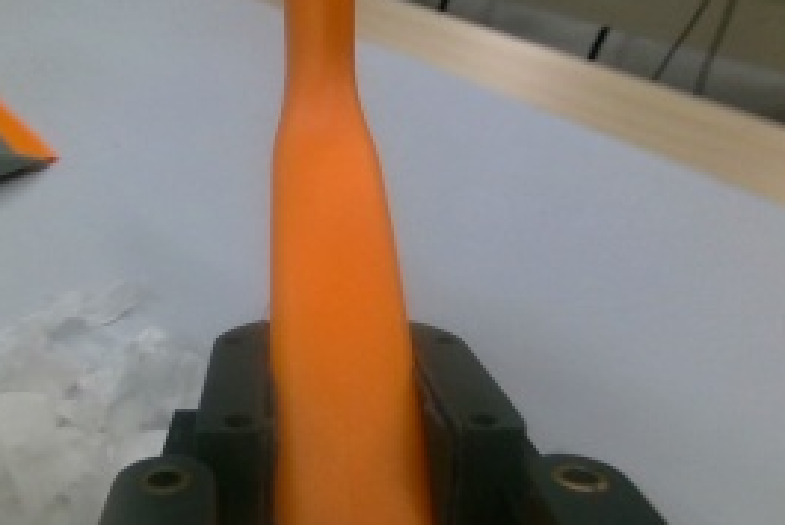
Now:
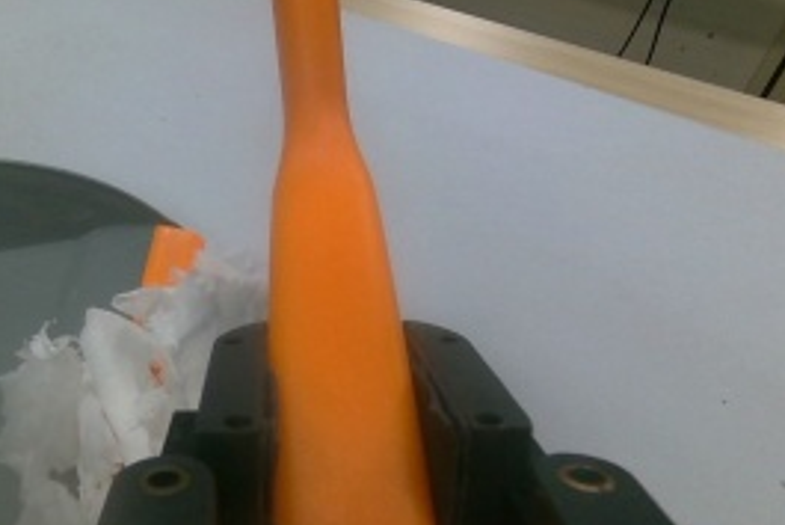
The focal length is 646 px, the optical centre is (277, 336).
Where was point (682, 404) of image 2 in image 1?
hidden
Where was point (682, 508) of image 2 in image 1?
out of view
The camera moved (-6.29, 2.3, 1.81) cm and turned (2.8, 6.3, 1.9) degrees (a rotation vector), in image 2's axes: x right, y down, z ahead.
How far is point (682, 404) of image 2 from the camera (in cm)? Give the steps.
In image 1: hidden, so can't triangulate
Estimated depth: about 17.9 cm
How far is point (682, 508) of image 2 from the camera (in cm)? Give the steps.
In image 1: out of view, so can't triangulate
Estimated depth: about 15.7 cm
